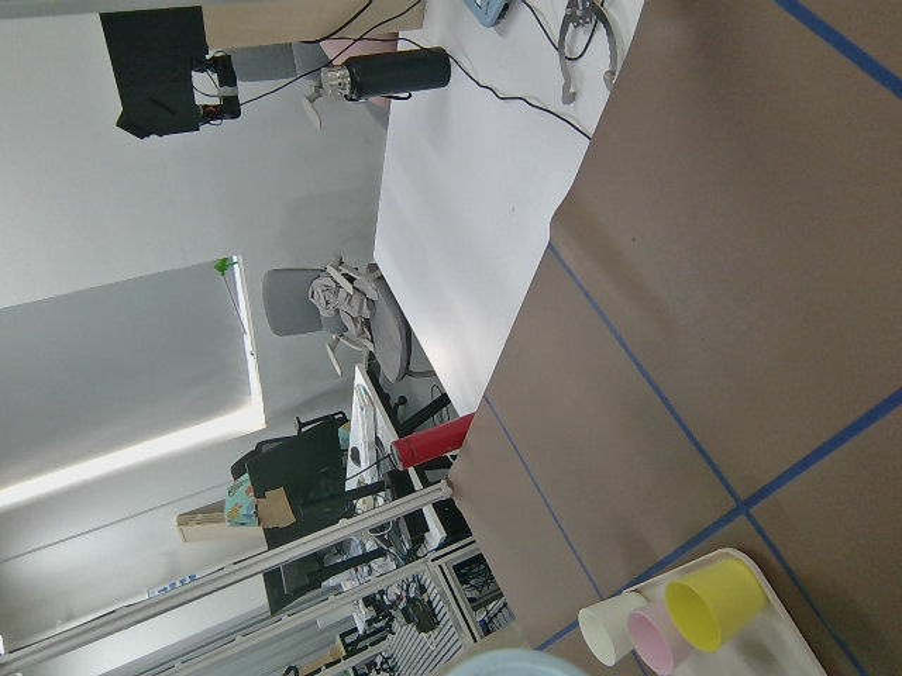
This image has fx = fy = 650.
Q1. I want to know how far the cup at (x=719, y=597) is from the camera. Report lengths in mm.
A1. 651 mm.

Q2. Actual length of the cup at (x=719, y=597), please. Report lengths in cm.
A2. 9.7 cm.

